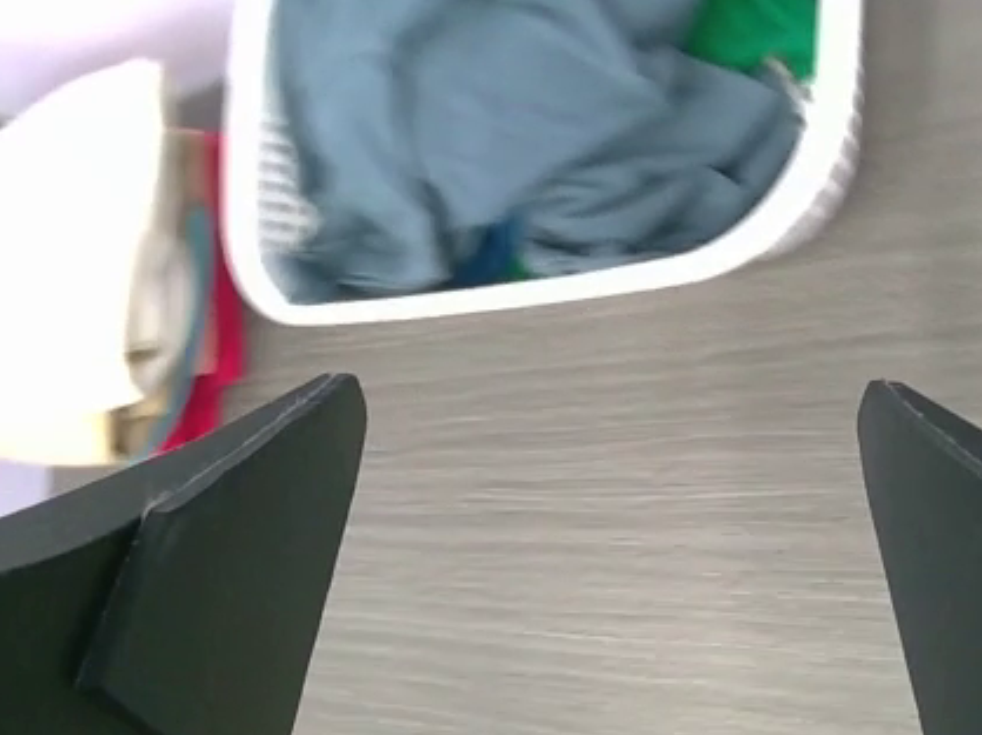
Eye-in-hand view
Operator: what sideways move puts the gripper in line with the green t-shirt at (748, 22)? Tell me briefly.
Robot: Should be 58 mm to the right.
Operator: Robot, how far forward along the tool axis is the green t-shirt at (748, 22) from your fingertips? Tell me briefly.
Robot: Around 270 mm to go.
